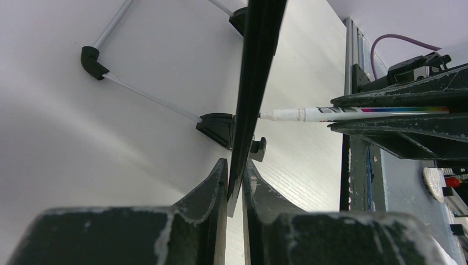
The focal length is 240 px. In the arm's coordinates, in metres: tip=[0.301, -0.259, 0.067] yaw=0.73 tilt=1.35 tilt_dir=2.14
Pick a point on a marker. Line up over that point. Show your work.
Marker: at (325, 114)
Where the gripper would land: (191, 181)
Offset right in the picture ≈ 0.045 m
Offset up in the picture ≈ 0.031 m
Picture right, in the arm's axes = (cos(yaw), sin(yaw)) = (cos(0.73), sin(0.73)) = (0.745, 0.667)
Picture up, in the arm's axes = (-sin(yaw), cos(yaw)) = (-0.667, 0.745)
Move = offset right × picture right + offset up × picture up = 0.045 × (0.745, 0.667) + 0.031 × (-0.667, 0.745) = (0.013, 0.053) m
New position = tip + move = (0.301, -0.259) + (0.013, 0.053) = (0.314, -0.206) m
Distance to move = √(0.013² + 0.053²) = 0.055 m
Lined up before the move (within 0.02 m)? 0.055 ≥ 0.02, so no
